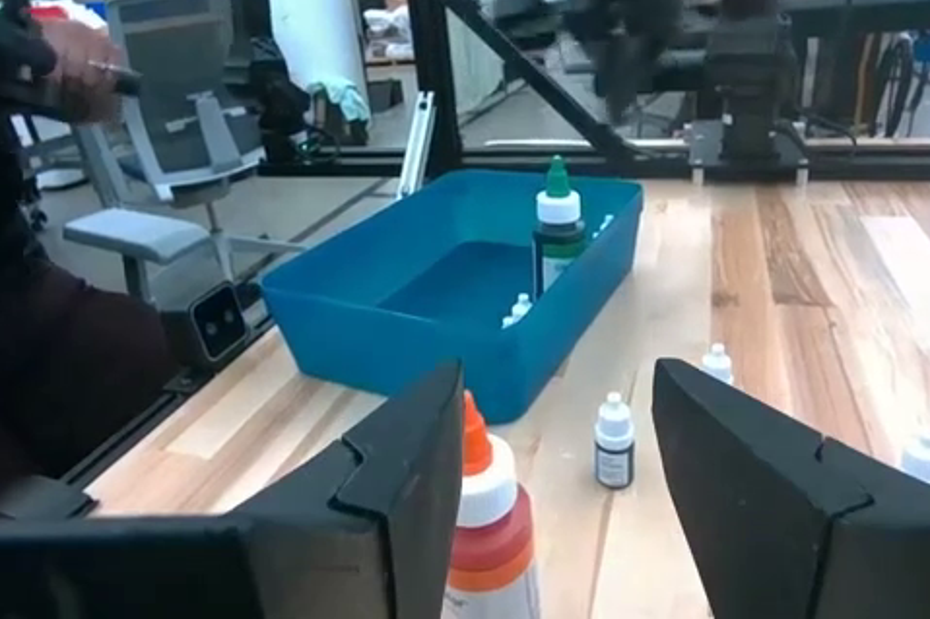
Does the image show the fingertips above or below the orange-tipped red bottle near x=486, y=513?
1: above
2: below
1
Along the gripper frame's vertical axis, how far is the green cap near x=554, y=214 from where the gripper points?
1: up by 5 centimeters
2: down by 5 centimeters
2
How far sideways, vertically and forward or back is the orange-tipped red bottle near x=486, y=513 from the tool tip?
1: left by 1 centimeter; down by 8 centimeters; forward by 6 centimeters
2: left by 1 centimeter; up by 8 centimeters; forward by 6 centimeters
1
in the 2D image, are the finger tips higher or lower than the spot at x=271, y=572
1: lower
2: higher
2
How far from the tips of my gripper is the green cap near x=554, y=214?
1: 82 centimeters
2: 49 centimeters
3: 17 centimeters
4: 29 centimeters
4
